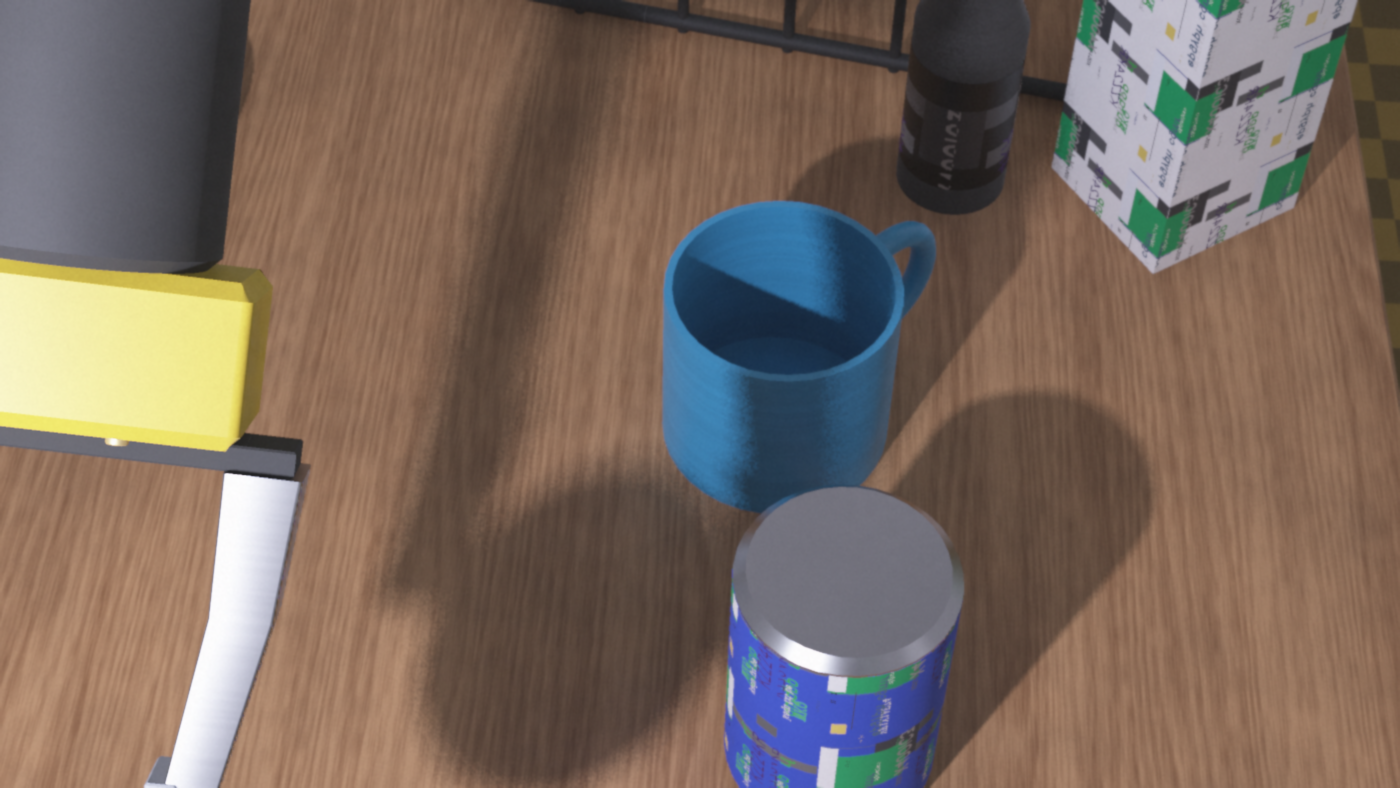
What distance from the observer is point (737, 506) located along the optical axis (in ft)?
3.00

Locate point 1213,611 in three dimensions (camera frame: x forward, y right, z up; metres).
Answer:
(0.890, 0.190, -0.080)

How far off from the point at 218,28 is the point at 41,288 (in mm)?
66

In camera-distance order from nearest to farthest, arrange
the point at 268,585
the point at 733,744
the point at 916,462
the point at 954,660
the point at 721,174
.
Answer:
1. the point at 268,585
2. the point at 733,744
3. the point at 954,660
4. the point at 916,462
5. the point at 721,174

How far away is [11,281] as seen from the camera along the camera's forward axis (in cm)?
50.5

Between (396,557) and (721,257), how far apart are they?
167 millimetres

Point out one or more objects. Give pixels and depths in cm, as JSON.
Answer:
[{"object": "can", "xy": [840, 642], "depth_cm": 74.7}]

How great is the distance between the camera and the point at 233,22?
1.686 feet

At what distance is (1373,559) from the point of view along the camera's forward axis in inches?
35.66

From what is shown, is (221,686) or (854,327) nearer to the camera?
(221,686)

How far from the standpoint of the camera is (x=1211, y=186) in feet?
3.18

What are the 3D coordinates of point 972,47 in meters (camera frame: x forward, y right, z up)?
(0.942, 0.107, 0.136)

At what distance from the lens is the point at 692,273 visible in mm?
908

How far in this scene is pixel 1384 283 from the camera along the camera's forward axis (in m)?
1.91

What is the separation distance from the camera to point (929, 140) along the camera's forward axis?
985 millimetres

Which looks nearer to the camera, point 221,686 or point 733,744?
point 221,686

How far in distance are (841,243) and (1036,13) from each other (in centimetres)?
23.9

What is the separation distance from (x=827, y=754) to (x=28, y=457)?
1.130ft
